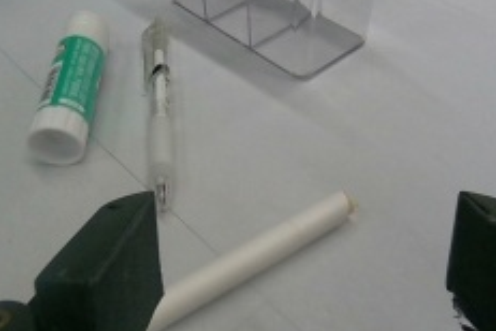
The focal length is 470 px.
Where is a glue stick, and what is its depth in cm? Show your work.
Pixel: (61, 127)
Edges: (47, 81), (94, 93)
Size in the image = √((94 - 47)² + (93 - 81)²) = 49 px
True size ≈ 2.2 cm
Distance = focal length × true size / size in the image = 470 × 2.2 / 49 = 21.1 cm
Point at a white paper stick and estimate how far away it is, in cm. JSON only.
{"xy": [278, 243], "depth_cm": 18.3}
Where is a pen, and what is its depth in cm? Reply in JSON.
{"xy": [155, 39], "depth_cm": 27.1}
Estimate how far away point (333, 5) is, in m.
0.235
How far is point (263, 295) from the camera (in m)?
0.180
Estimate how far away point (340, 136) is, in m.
0.233
